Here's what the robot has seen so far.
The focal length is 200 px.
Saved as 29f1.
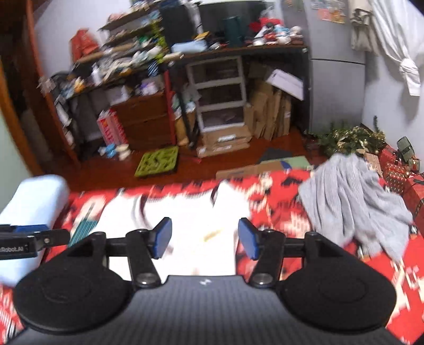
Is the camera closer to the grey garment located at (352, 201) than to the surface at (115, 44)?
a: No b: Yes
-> b
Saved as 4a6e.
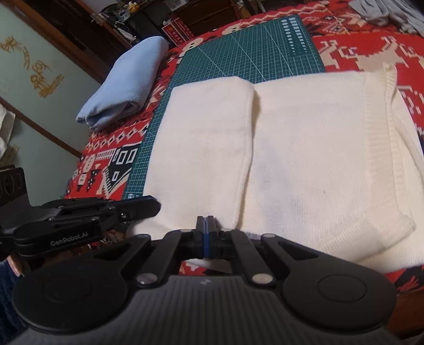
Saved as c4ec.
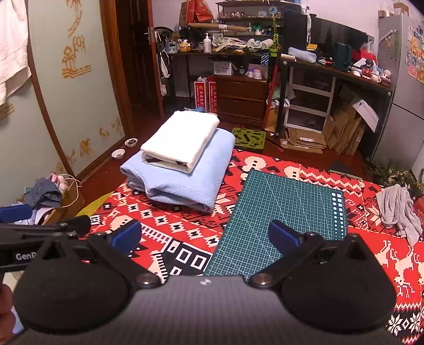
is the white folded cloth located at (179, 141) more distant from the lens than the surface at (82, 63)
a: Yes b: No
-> b
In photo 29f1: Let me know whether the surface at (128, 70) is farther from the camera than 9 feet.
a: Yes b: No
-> b
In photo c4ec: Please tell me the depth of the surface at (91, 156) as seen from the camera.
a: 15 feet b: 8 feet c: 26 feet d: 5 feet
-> d
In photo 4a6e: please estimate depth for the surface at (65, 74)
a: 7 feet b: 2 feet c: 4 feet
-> c
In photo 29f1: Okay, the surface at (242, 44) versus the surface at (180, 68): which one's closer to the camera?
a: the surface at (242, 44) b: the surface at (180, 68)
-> a
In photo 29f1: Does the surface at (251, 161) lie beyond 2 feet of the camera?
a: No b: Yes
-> b
